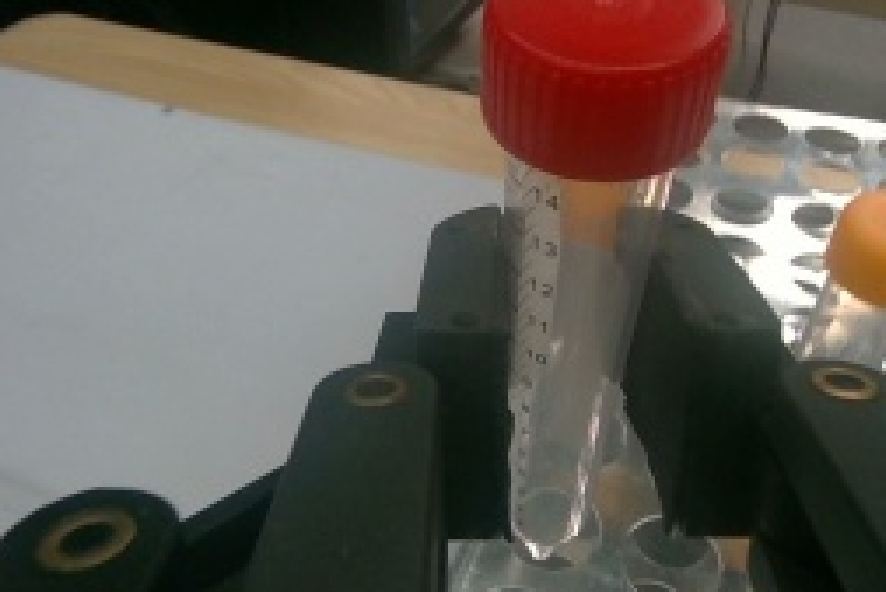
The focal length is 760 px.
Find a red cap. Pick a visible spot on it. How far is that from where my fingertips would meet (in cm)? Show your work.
Where the fingertips would meet: at (570, 338), depth ≈ 11.2 cm
Red cap: at (607, 19), depth ≈ 6.1 cm
Ahead = object depth - fingertip depth = 6.1 - 11.2 = -5.1 cm
Right of the fingertips ≈ -0.1 cm
Down from the fingertips ≈ -2.9 cm
Total distance = sqrt(ahead^2 + right^2 + down^2) = sqrt((-5.1)^2 + (-0.1)^2 + (-2.9)^2) = 5.9 cm
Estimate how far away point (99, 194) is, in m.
0.345
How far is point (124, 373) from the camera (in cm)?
26.9
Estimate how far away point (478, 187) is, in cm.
35.3
